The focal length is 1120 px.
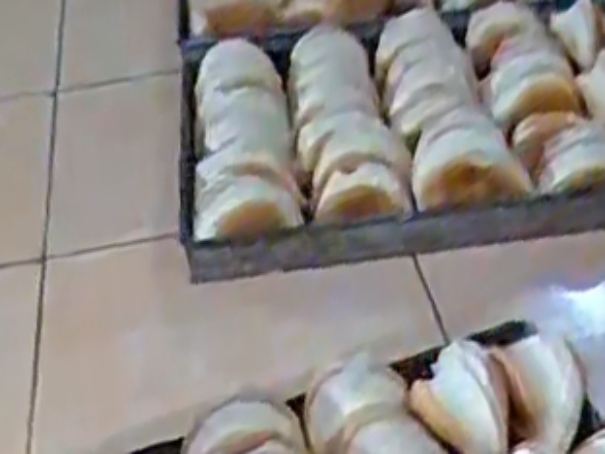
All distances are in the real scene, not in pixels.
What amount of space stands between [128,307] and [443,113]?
1.379 feet

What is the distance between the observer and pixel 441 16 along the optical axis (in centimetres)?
145.0

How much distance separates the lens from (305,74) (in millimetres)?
1341

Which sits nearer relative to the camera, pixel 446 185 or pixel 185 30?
pixel 446 185

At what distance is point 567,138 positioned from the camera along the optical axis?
1.21m

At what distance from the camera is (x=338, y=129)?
1.25m

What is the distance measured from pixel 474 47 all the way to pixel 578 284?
39.5 cm

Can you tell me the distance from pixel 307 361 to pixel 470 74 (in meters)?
0.47

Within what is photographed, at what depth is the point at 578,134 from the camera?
121.0cm

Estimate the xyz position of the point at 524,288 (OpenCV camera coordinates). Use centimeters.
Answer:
(22.5, 6.2, 112.7)

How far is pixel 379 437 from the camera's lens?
88.1 centimetres

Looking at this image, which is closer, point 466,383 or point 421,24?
point 466,383

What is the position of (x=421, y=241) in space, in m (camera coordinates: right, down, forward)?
(0.123, 0.015, 1.154)

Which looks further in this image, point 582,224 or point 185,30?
point 185,30

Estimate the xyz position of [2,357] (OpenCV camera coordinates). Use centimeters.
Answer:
(-41.8, 18.3, 157.1)

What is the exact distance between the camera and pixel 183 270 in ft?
3.75

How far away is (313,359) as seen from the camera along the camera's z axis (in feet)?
3.55

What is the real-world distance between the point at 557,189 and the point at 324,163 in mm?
249

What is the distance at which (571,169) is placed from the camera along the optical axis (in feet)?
3.87

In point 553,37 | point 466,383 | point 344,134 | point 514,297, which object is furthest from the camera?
point 553,37

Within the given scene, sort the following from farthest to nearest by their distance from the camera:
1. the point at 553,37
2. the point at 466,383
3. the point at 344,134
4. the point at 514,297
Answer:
the point at 553,37 > the point at 344,134 > the point at 514,297 > the point at 466,383

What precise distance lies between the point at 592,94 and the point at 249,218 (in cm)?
42.3

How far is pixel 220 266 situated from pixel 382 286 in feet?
0.56
